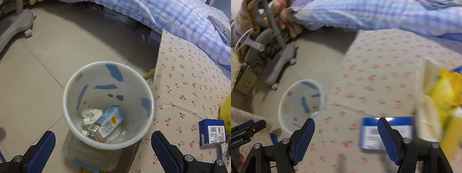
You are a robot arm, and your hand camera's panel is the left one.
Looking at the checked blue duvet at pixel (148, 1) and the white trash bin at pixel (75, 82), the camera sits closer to the white trash bin.
